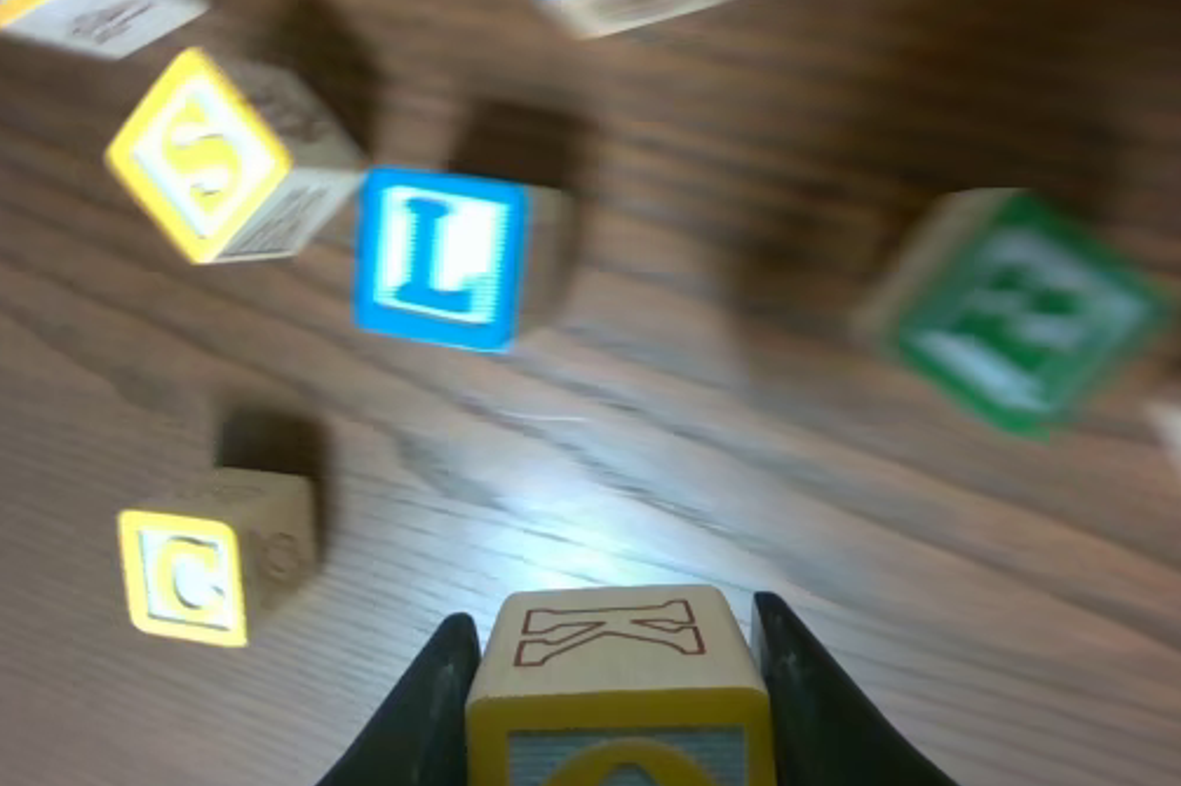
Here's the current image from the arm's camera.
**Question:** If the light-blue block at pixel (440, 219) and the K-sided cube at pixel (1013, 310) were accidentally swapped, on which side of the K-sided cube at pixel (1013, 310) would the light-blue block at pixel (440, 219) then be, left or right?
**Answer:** right

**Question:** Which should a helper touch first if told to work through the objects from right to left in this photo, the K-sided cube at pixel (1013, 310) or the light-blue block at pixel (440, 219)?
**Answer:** the K-sided cube

